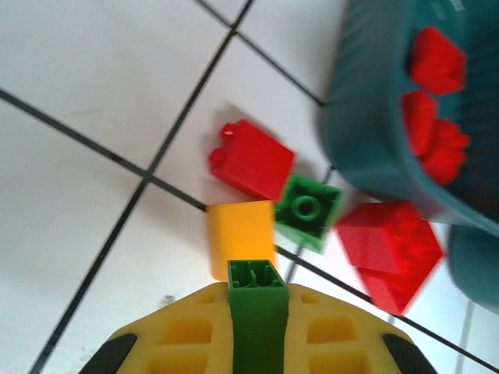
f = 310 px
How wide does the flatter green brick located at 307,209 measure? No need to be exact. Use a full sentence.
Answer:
In reality, the flatter green brick located at 307,209 is 30 mm wide.
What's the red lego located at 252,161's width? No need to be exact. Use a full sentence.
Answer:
The red lego located at 252,161 measures 39 mm across.
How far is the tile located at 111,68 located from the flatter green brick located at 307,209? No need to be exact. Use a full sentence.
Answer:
The real-world distance between the tile located at 111,68 and the flatter green brick located at 307,209 is approximately 122 mm.
